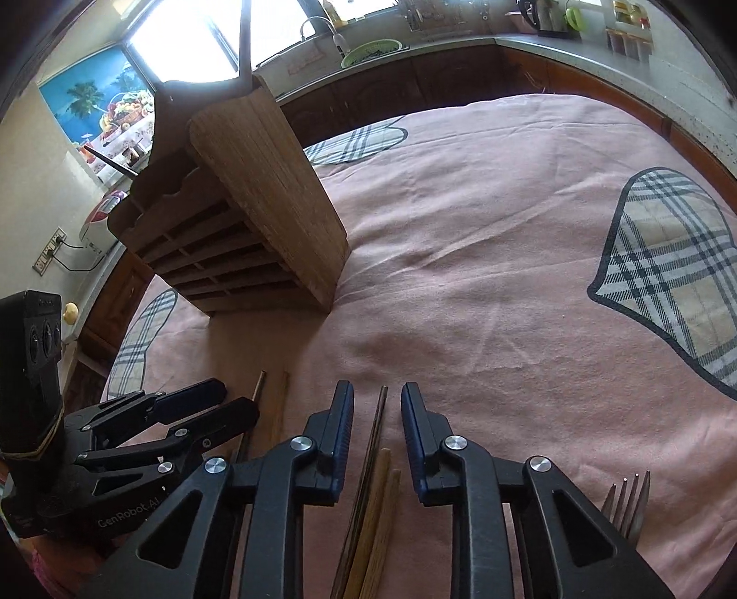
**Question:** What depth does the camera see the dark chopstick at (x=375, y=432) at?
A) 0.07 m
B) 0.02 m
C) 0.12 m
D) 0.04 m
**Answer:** C)

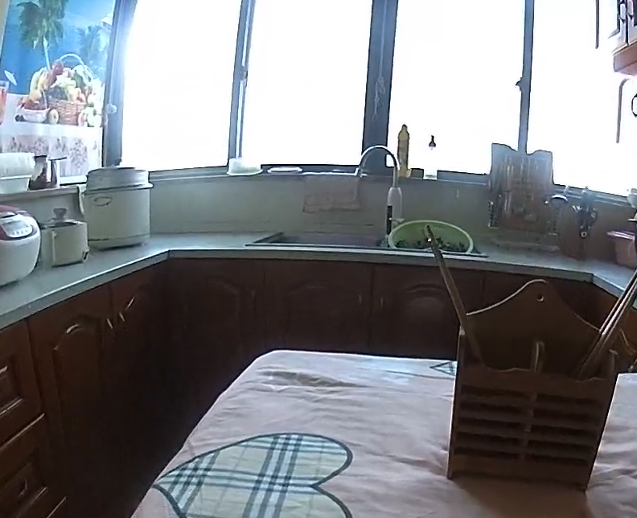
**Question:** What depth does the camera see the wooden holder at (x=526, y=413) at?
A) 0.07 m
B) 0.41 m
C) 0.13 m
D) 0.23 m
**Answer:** B)

